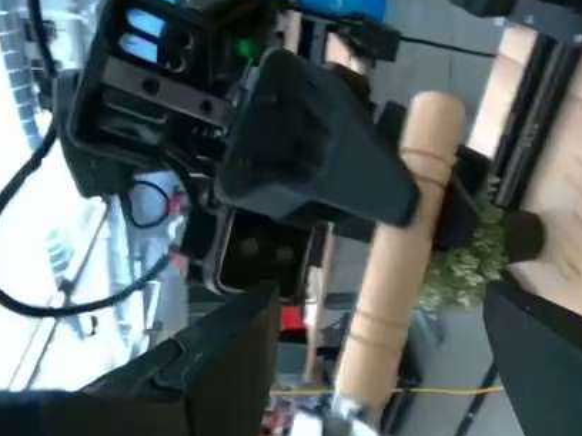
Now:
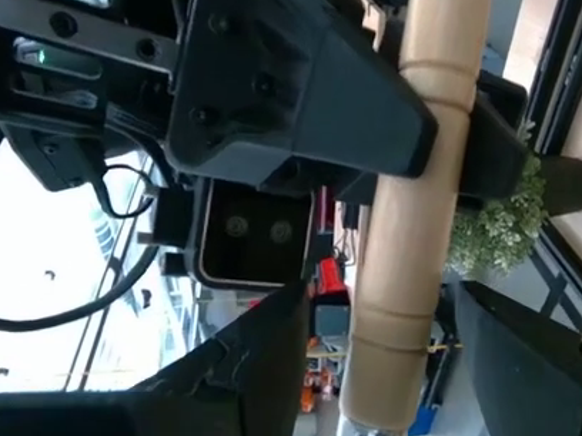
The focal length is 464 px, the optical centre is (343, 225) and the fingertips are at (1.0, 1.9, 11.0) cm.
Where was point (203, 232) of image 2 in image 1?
[223, 249]
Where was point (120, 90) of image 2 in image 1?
[178, 132]
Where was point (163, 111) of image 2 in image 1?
[213, 154]
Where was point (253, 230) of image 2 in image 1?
[262, 251]
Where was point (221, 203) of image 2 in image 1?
[240, 227]
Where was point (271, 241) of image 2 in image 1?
[275, 262]
